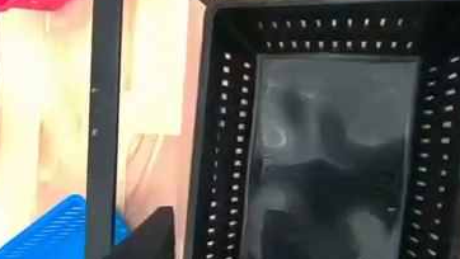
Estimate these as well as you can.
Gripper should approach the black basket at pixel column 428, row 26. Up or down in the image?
up
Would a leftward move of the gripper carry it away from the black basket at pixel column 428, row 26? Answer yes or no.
yes
